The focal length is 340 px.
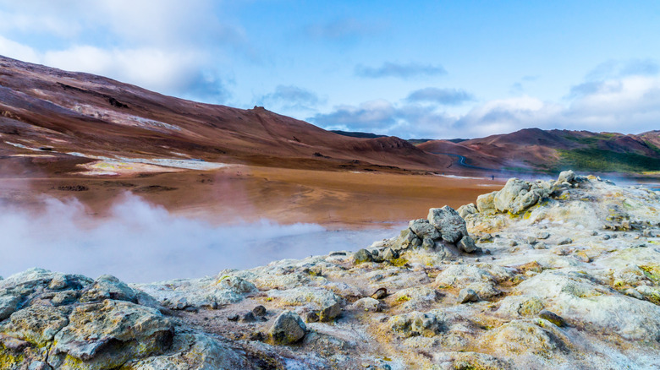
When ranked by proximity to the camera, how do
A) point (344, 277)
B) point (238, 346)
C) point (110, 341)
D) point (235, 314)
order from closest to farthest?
point (110, 341) < point (238, 346) < point (235, 314) < point (344, 277)

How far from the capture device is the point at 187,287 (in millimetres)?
5297

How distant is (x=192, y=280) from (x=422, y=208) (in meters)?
15.7

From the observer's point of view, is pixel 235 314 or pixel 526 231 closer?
pixel 235 314

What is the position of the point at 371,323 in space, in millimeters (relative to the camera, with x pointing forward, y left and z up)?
(3625, -441, -1456)

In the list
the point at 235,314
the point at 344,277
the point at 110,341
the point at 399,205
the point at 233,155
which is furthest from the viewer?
the point at 233,155

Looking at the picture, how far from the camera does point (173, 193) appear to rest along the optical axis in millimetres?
18656

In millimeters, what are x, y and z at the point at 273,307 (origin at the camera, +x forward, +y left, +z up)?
(4191, 685, -1488)

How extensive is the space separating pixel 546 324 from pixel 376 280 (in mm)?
2517

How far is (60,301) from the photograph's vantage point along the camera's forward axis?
2.66 metres

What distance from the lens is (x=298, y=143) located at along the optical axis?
72.3 meters

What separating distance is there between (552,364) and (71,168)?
24685 mm

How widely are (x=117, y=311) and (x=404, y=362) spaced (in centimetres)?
221

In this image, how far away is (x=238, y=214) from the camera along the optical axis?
16203 millimetres

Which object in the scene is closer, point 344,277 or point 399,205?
point 344,277

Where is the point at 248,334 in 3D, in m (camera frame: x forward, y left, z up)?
(3.09, 0.73, -1.34)

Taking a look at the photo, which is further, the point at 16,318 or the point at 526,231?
the point at 526,231

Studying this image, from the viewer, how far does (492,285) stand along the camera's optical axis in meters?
4.44

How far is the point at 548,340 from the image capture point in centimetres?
289

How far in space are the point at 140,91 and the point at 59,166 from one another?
6797 centimetres

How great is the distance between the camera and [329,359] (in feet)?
9.00

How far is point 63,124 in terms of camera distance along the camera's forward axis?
39.1 meters

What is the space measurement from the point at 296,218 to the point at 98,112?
49359 mm
